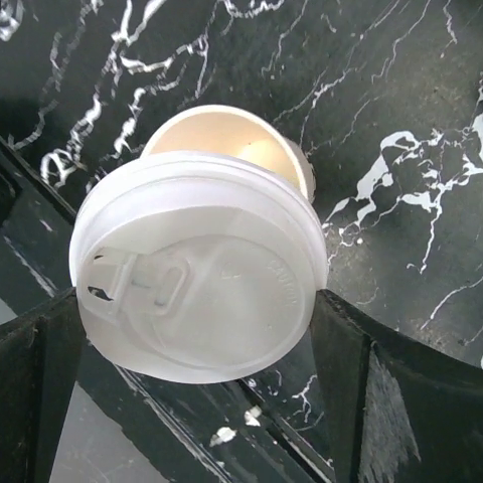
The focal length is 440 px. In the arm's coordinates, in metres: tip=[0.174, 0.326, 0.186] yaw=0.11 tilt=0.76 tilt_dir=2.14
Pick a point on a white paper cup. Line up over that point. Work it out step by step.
White paper cup: pixel (220, 130)
Spot straight below the gripper: (197, 297)
Gap right in the image ≈ -0.018 m, after correcting for the viewing angle (in raw pixels, the point is right of the landing spot)
Gap up in the image ≈ 0.059 m
Image right, in the arm's axes = (cos(yaw), sin(yaw)) = (cos(0.11), sin(0.11)) = (0.994, 0.110)
Image up, in the arm's axes = (-sin(yaw), cos(yaw)) = (-0.110, 0.994)
Move = gap right × image right + gap up × image up = -0.018 × (0.994, 0.110) + 0.059 × (-0.110, 0.994) = (-0.024, 0.057) m
Target = tip + move = (0.174, 0.326) + (-0.024, 0.057) = (0.150, 0.383) m
Distance to move = √((-0.024)² + 0.057²) = 0.062 m
Lined up to begin with (within 0.02 m)? 0.062 ≥ 0.02, so no
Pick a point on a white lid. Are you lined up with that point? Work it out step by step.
White lid: pixel (196, 257)
Spot straight below the gripper: (197, 297)
Gap right in the image ≈ 0.006 m
Gap up in the image ≈ 0.017 m
Image right, in the arm's axes = (cos(yaw), sin(yaw)) = (cos(0.11), sin(0.11)) = (0.994, 0.110)
Image up, in the arm's axes = (-sin(yaw), cos(yaw)) = (-0.110, 0.994)
Move = gap right × image right + gap up × image up = 0.006 × (0.994, 0.110) + 0.017 × (-0.110, 0.994) = (0.004, 0.018) m
Target = tip + move = (0.174, 0.326) + (0.004, 0.018) = (0.178, 0.344) m
Distance to move = √(0.004² + 0.018²) = 0.018 m
Lined up (within 0.02 m)? 0.018 < 0.02, so yes
